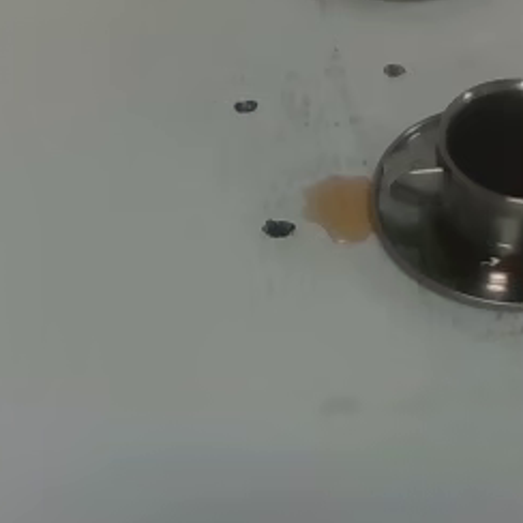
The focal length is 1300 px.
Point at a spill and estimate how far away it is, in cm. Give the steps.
Pixel: (335, 202)
Edge pixels: (305, 210), (369, 210)
Apparent span = 369 - 305 = 64 px
Real span: about 2.3 cm
Distance from the camera = focal length * real span / apparent span = 1300 * 2.3 / 64 = 46.7 cm
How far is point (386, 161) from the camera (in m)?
0.461
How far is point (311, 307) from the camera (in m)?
0.436
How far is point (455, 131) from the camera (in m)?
0.427
